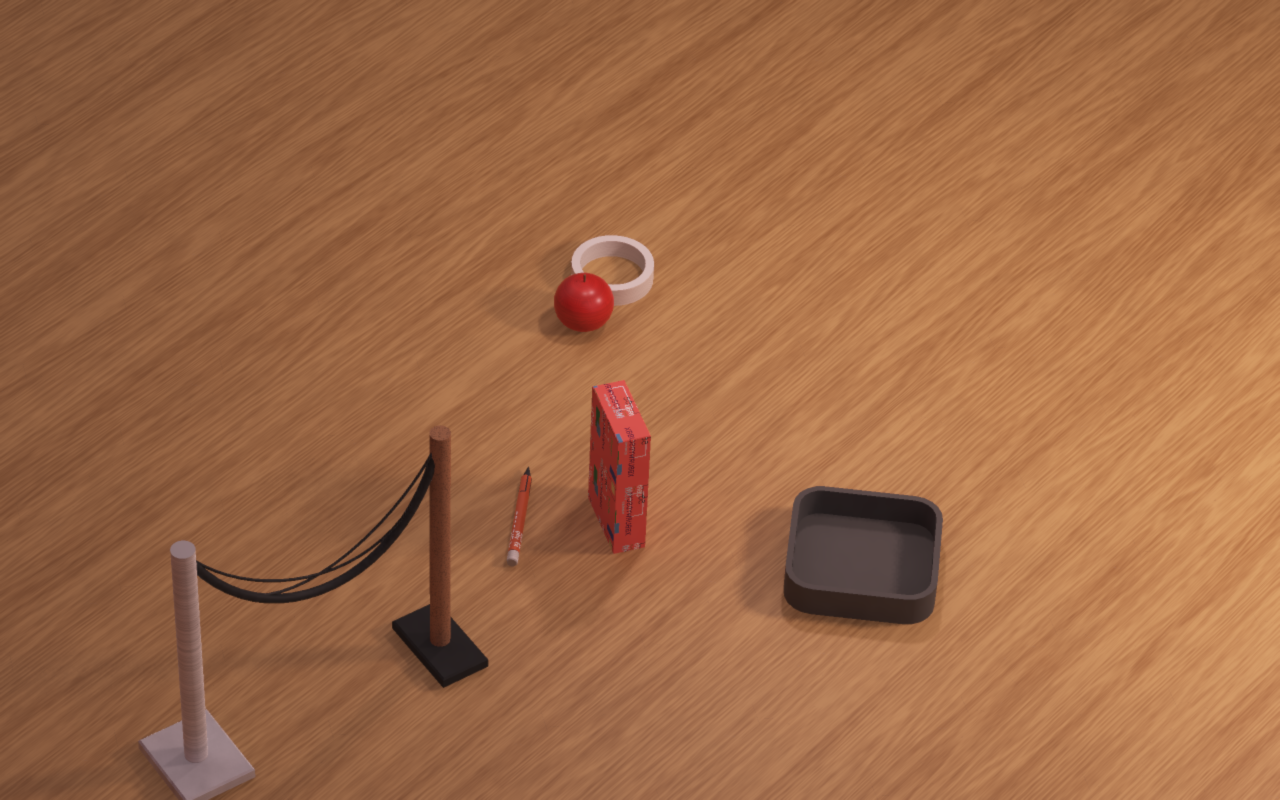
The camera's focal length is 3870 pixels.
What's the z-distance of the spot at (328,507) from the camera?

4.20 meters

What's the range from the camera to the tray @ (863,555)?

4.18 meters

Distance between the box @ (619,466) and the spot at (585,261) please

0.48 meters

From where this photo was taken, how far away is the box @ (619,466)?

4.08 meters

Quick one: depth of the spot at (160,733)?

3.94 meters

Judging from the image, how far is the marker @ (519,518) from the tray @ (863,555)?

0.37 meters

